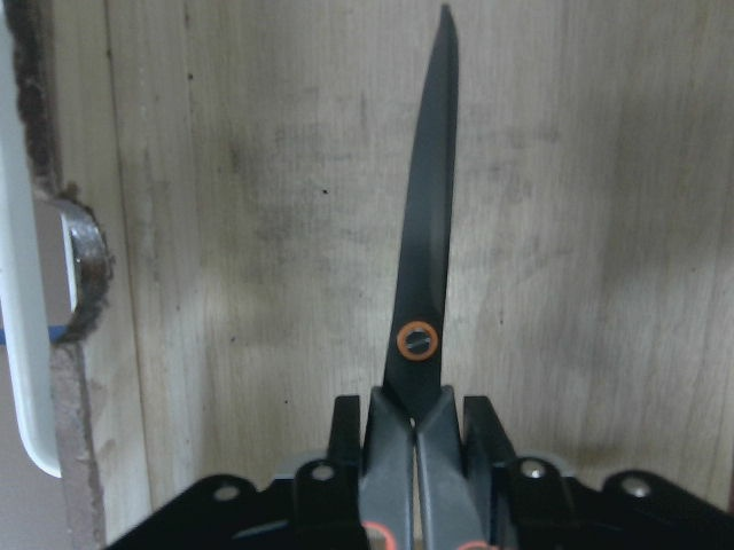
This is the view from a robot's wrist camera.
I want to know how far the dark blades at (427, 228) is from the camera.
roughly 13.5 centimeters

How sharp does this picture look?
Slightly soft and grainy.

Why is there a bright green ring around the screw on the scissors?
The ring is orange, not green.

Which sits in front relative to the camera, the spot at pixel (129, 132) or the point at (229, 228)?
the spot at pixel (129, 132)

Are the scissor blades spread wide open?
No, the blades are closed together.

